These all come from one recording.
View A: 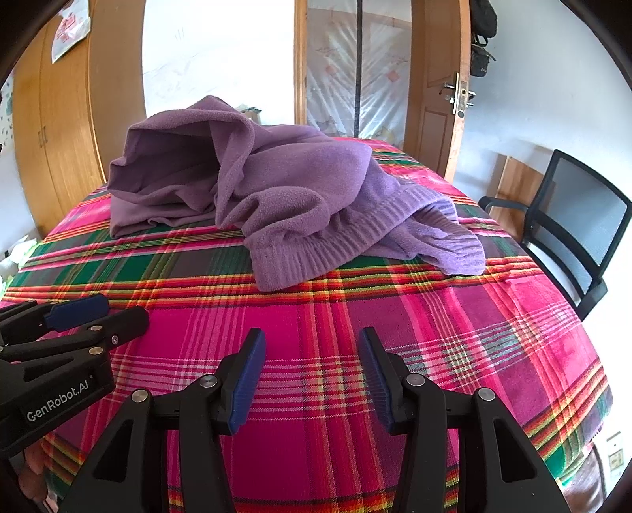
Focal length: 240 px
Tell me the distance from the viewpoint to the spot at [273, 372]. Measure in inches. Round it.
5 inches
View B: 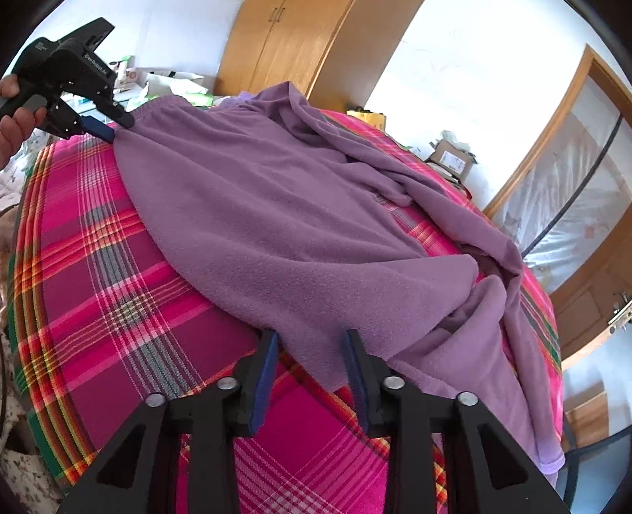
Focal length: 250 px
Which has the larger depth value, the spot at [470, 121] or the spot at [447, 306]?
The spot at [470, 121]
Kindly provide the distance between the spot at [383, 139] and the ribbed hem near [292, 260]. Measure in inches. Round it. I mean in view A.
73 inches
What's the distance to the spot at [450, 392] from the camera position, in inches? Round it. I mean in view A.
3 inches
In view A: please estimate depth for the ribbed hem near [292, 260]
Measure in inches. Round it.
6 inches
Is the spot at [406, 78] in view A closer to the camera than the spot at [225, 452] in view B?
No
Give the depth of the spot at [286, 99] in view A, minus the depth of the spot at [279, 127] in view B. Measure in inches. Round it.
34 inches
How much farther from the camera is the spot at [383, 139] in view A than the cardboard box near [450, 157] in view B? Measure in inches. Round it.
22 inches
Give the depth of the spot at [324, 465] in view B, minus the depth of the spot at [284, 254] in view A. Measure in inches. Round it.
-3 inches
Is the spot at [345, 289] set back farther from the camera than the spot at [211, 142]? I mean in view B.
No
